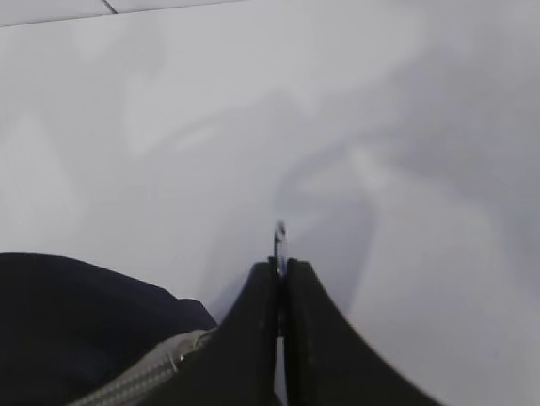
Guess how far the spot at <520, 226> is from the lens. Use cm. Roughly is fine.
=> 30
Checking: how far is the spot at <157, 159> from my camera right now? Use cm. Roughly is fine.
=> 46
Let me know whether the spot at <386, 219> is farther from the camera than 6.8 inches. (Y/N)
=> Y.
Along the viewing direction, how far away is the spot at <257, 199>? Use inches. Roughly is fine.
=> 15
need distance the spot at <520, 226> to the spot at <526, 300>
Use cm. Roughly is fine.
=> 5
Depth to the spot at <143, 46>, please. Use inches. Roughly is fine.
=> 21
